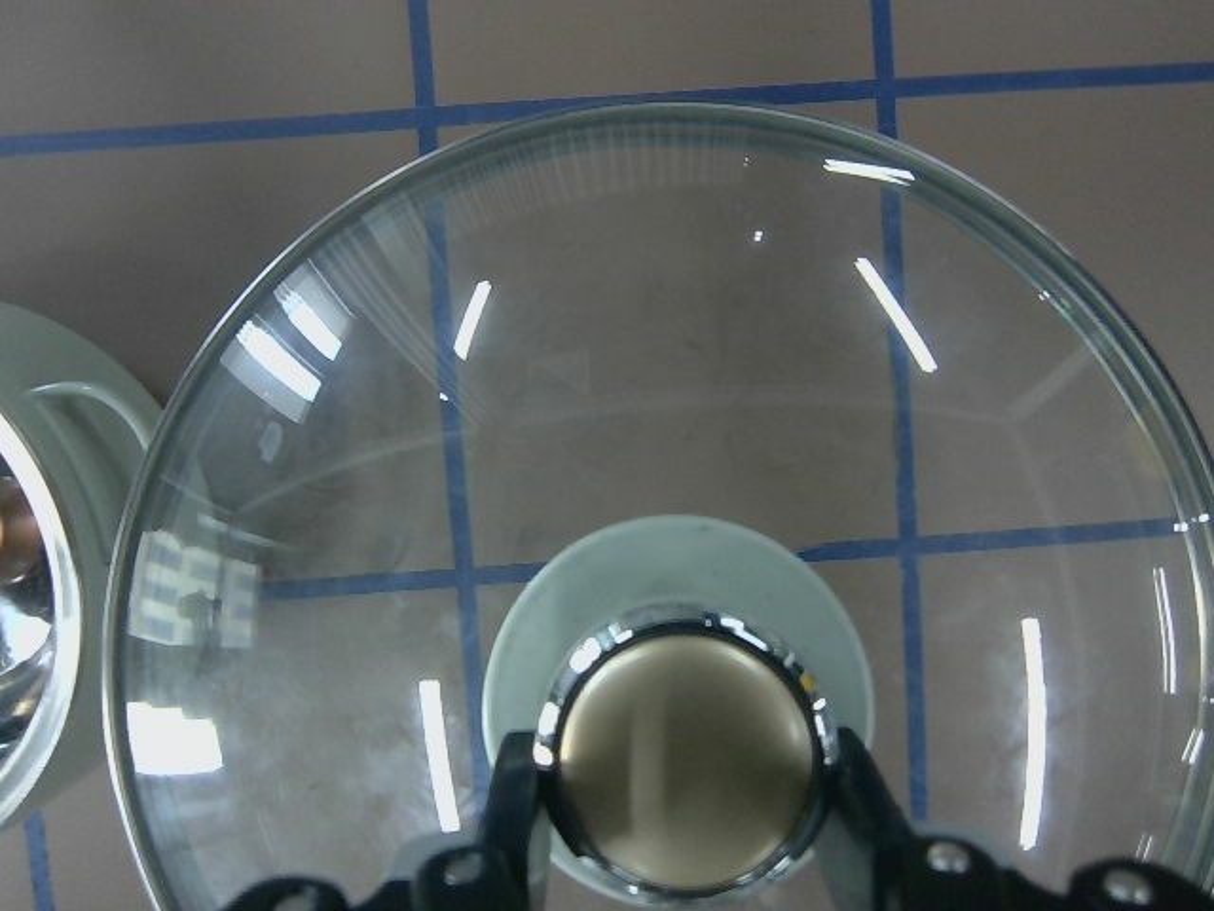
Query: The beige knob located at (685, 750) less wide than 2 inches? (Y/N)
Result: Y.
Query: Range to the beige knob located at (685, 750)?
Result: Approx. 136 millimeters.
